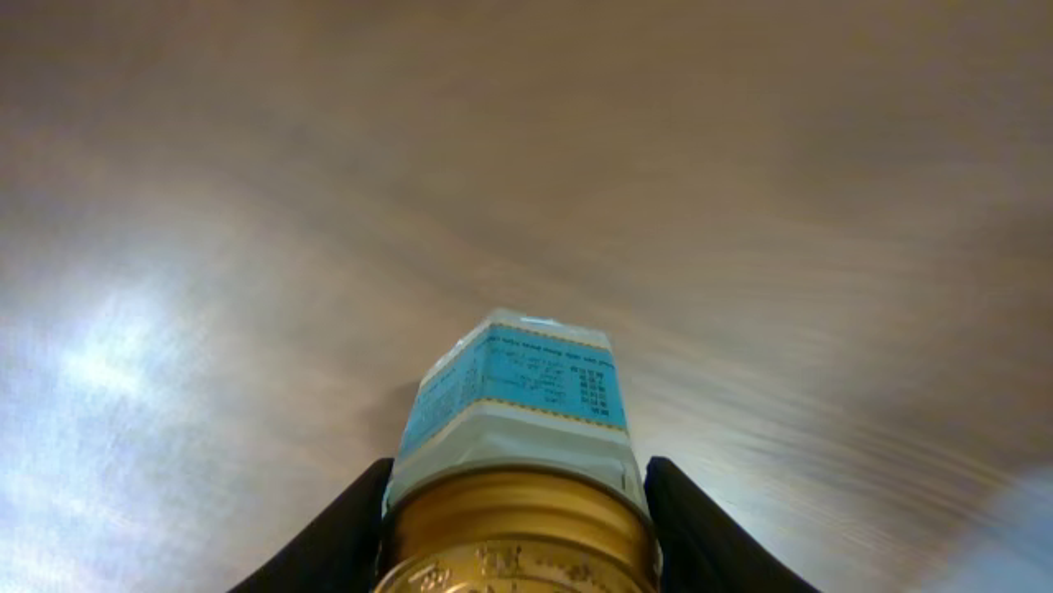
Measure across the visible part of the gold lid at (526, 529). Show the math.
Actual size ≈ 3.6 cm
Edge pixels: (385, 529), (649, 529)
Size in pixels = 649 - 385 = 264 px
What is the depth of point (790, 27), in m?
0.176
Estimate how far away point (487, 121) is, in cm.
19.0
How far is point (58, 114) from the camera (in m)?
0.196
